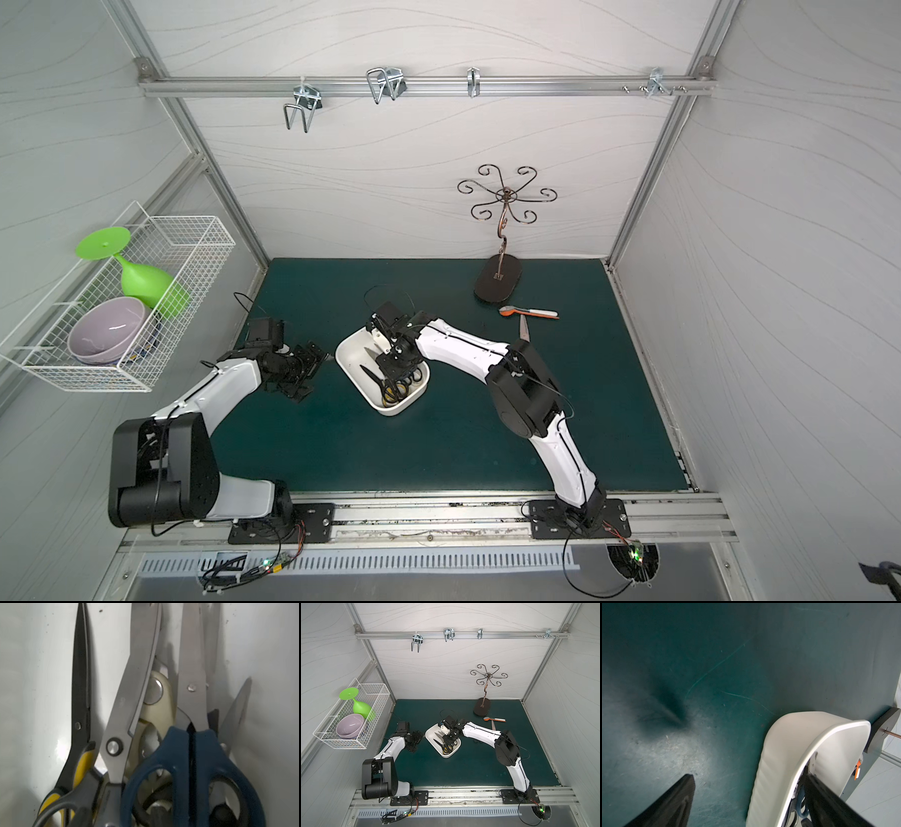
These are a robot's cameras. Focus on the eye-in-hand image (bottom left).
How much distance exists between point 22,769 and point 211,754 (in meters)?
0.12

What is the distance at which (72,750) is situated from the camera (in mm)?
142

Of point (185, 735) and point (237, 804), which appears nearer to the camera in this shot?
point (185, 735)

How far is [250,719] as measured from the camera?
151 millimetres

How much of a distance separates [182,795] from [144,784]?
0.02 m

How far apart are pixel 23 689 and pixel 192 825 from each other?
0.13m

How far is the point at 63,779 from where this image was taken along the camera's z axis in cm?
14.2

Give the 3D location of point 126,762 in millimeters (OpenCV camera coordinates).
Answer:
(-14, 24, 127)

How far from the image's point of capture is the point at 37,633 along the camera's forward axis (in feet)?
0.47

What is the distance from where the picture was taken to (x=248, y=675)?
0.487 ft

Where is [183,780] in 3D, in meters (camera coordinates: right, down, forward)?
(0.015, 0.029, 0.116)

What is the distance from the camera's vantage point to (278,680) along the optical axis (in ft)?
0.48

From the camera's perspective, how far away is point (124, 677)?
5.13 inches

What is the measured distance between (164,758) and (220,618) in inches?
3.46

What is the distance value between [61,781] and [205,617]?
133mm

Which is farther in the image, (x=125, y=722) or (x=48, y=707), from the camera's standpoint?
(x=48, y=707)

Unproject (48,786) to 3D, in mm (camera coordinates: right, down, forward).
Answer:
(-74, 49, 158)

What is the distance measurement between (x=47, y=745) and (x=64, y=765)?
2.4cm

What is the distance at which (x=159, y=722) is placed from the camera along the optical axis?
5.27 inches

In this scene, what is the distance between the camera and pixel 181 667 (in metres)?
0.13

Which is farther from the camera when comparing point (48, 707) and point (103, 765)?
point (48, 707)
